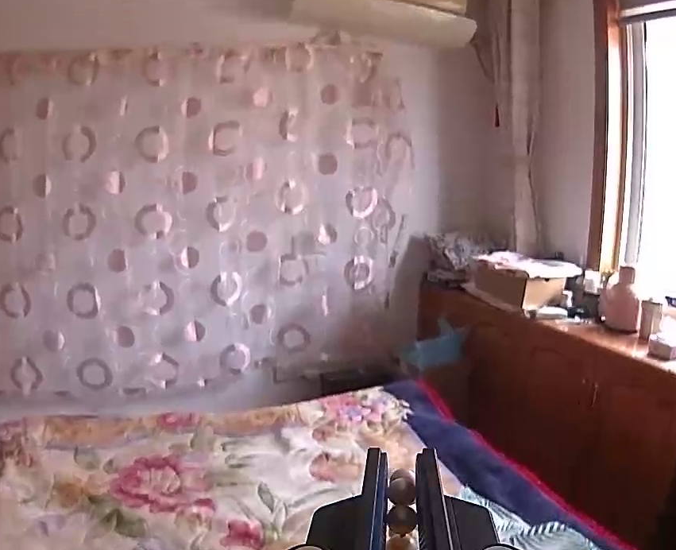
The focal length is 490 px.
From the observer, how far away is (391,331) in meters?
2.407

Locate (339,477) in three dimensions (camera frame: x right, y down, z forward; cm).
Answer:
(-0.4, 49.3, 112.9)

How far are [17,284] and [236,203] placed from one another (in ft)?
3.359

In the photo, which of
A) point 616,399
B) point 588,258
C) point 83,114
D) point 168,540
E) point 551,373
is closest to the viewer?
point 168,540

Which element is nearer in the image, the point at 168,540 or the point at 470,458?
the point at 168,540

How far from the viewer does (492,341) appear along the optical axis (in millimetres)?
1923

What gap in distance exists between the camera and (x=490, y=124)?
2451mm

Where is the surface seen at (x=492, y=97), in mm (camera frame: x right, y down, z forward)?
(802, -983, 2433)

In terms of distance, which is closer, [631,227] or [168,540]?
[168,540]

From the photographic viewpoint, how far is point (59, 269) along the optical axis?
5.966ft

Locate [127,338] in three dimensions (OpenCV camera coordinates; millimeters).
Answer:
(-916, 245, 1967)

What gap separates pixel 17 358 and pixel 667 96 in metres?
2.962

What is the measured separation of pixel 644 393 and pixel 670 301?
49.0 centimetres

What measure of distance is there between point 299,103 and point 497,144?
0.989 m

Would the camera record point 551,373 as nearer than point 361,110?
Yes

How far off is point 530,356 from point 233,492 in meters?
1.211

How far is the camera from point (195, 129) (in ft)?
6.390

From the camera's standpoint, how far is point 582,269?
6.355 feet

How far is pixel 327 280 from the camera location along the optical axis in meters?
2.255

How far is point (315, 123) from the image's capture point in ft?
6.977

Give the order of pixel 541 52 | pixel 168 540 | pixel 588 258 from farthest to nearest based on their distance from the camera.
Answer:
pixel 541 52
pixel 588 258
pixel 168 540

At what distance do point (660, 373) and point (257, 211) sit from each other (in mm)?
1675

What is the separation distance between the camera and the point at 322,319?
2276 mm
